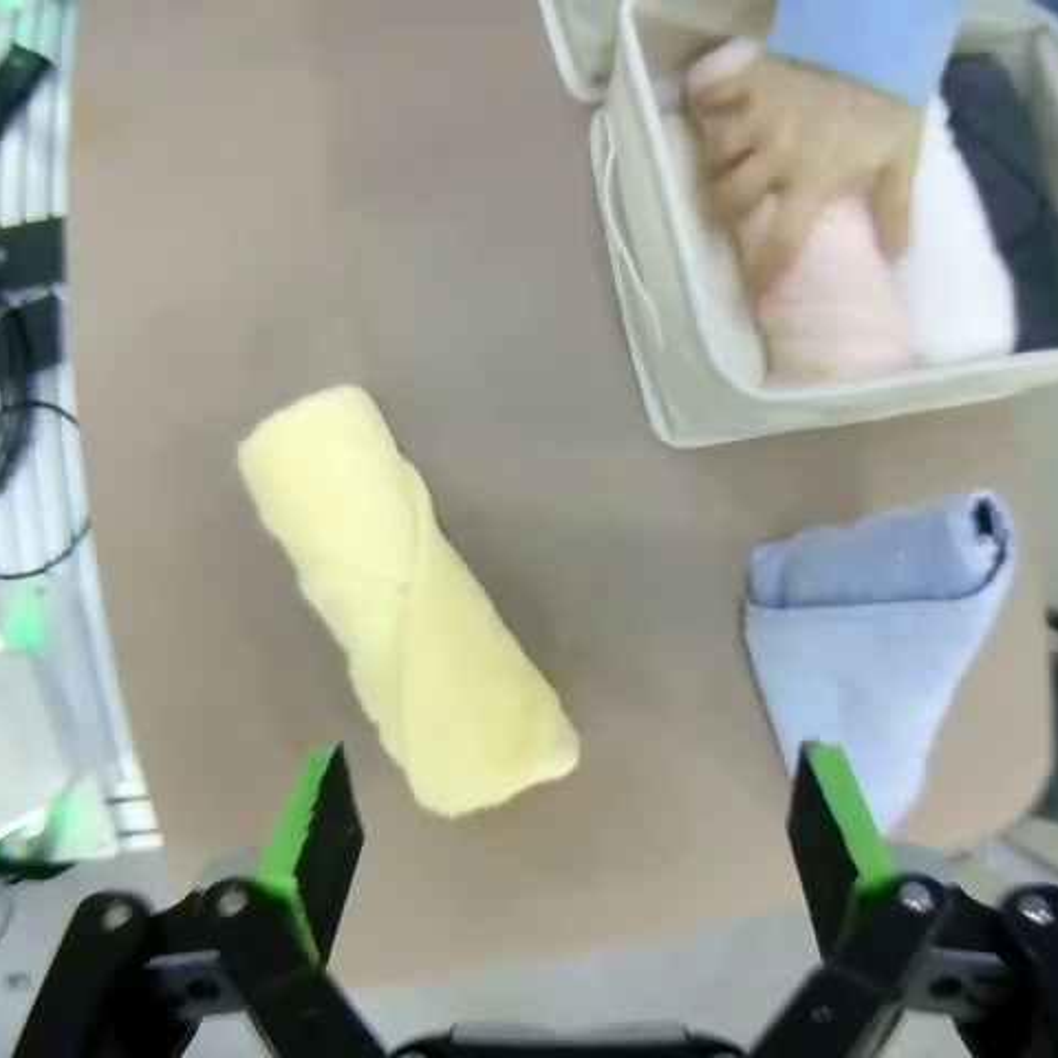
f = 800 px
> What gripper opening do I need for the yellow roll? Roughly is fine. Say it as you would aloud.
Three inches
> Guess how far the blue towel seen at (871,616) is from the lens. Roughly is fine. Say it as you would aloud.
Thirteen inches
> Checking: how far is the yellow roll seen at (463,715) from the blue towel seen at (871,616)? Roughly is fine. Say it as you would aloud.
Eight inches
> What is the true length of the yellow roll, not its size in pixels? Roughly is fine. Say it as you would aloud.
Eight inches
